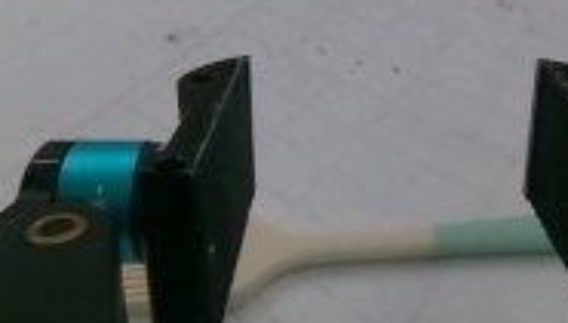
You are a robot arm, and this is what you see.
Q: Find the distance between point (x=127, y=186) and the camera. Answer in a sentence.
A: The z-distance from the camera to point (x=127, y=186) is 8.2 cm.
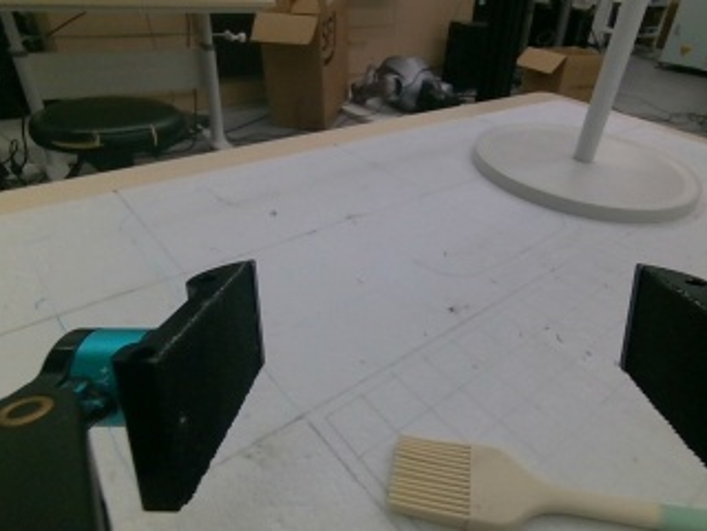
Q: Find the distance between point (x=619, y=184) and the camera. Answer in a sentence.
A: The z-distance from the camera to point (x=619, y=184) is 39.7 cm.
